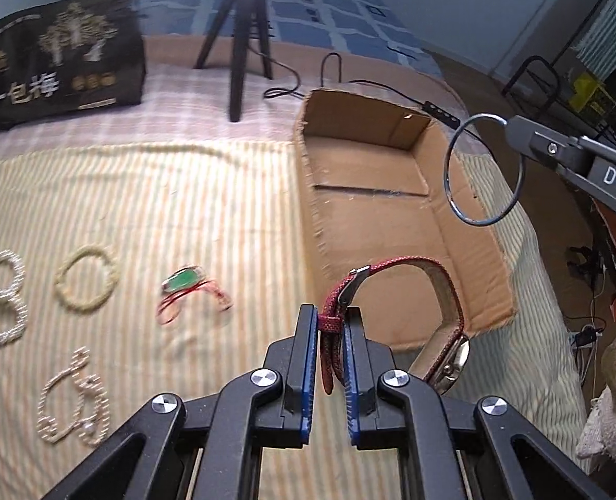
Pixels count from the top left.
how far between the point at (134, 187) and the point at (125, 354)
Answer in cm. Roughly is fine. Tell me briefly. Around 15 centimeters, point to point.
Camera-to-point at (340, 8) range? Answer in cm. Roughly is fine. Tell me briefly. It's roughly 70 centimeters from the lens.
How far is the point at (125, 354) from where the picture was taken? Answer in cm. Roughly is fine. Tell me briefly. Roughly 20 centimeters.
Estimate the real-world distance between the point at (504, 363) and the point at (429, 77). Answer in cm. Roughly is fine. Tell me briefly. Straight line: 56 centimeters.
Work out how far the point at (504, 363) is from the camera's viewpoint. Answer in cm. Roughly is fine. Tell me briefly. 28 centimeters.
Could you estimate how far the point at (463, 157) is from the camera? Answer in cm. Roughly is fine. Tell me briefly. Approximately 42 centimeters.
How far off is the point at (134, 187) from whoever took this picture? Answer in cm. Roughly is fine. Tell me briefly. 27 centimeters.
What is the depth value of the point at (323, 60)? Answer in cm. Roughly is fine. Tell me briefly. Maybe 47 centimeters.
